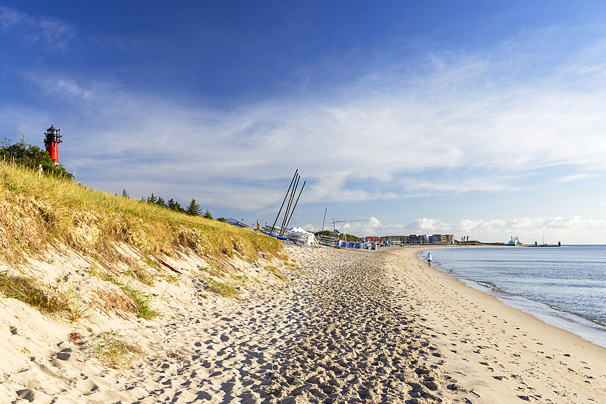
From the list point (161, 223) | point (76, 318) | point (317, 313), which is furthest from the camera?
point (161, 223)

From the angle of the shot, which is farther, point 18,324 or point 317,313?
point 317,313

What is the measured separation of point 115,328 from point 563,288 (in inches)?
1178

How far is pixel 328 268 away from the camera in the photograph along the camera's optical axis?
94.3 ft

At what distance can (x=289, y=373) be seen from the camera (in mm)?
6203

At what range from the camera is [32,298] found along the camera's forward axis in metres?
5.45

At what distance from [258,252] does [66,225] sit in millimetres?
13538

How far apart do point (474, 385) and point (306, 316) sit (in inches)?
231

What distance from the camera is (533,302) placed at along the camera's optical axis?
18.1 metres

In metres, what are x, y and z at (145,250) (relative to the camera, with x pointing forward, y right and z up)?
(11.04, -5.79, -1.78)

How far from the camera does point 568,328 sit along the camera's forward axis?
1246 cm

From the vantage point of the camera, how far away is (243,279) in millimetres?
14853

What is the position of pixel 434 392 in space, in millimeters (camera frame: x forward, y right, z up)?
(5581, 2416, -3506)

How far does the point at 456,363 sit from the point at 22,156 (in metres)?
20.0

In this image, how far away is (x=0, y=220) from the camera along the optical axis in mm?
6459

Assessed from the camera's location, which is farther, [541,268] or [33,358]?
[541,268]

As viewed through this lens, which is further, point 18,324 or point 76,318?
point 76,318

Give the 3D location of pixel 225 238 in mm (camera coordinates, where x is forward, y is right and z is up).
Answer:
(17580, -4534, -2143)

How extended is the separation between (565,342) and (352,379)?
9.14 metres

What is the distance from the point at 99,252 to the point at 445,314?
41.8 ft

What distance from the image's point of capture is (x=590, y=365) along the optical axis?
828 centimetres

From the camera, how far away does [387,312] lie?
11.9m

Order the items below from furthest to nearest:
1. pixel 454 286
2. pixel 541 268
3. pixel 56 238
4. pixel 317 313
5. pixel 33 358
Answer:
pixel 541 268, pixel 454 286, pixel 317 313, pixel 56 238, pixel 33 358
